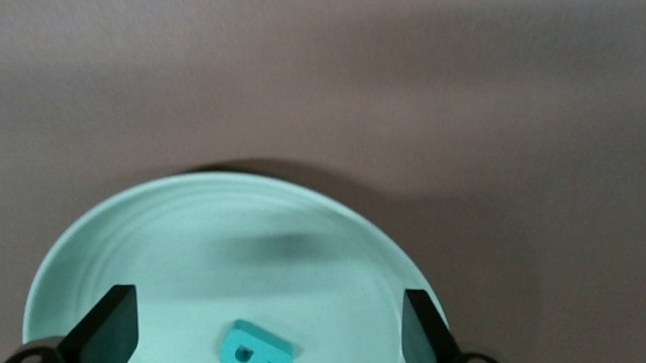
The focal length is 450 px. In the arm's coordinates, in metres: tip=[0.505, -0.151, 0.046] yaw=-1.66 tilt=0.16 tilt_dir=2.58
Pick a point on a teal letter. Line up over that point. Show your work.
Teal letter: pixel (255, 354)
Going straight down, the gripper lands at: (284, 250)
Gap right in the picture ≈ -0.015 m
Gap up in the picture ≈ -0.053 m
Picture right, in the arm's axes = (cos(yaw), sin(yaw)) = (cos(-1.66), sin(-1.66)) = (-0.089, -0.996)
Picture up, in the arm's axes = (-sin(yaw), cos(yaw)) = (0.996, -0.089)
Move = gap right · picture right + gap up · picture up = -0.015 · (-0.089, -0.996) + (-0.053) · (0.996, -0.089) = (-0.051, 0.020) m
New position = tip + move = (0.505, -0.151) + (-0.051, 0.020) = (0.454, -0.131) m
Length of the move = √((-0.051)² + 0.020²) = 0.055 m
Lined up to begin with (within 0.02 m)? 0.055 ≥ 0.02, so no
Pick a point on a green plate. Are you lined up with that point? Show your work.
Green plate: pixel (156, 253)
Going straight down, the gripper lands at: (284, 250)
Gap right in the picture ≈ -0.063 m
Gap up in the picture ≈ -0.004 m
Picture right, in the arm's axes = (cos(yaw), sin(yaw)) = (cos(-1.66), sin(-1.66)) = (-0.089, -0.996)
Picture up, in the arm's axes = (-sin(yaw), cos(yaw)) = (0.996, -0.089)
Move = gap right · picture right + gap up · picture up = -0.063 · (-0.089, -0.996) + (-0.004) · (0.996, -0.089) = (0.002, 0.063) m
New position = tip + move = (0.505, -0.151) + (0.002, 0.063) = (0.507, -0.088) m
Length of the move = √(0.002² + 0.063²) = 0.063 m
Lined up (within 0.02 m)? 0.063 ≥ 0.02, so no
